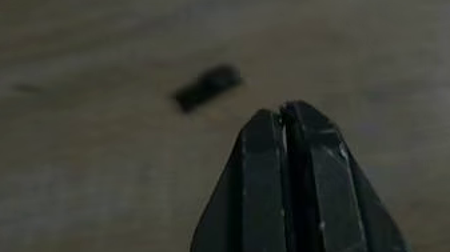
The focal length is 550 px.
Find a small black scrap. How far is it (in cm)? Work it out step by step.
Pixel: (220, 76)
Edge pixels: (178, 102), (235, 70)
Span in pixels = √((235 - 178)² + (102 - 70)²) = 65 px
Actual span ≈ 3.3 cm
Distance from the camera = focal length × actual span / span in pixels = 550 × 3.3 / 65 = 27.9 cm
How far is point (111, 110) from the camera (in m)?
0.285
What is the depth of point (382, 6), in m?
0.284
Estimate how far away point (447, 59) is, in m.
0.242
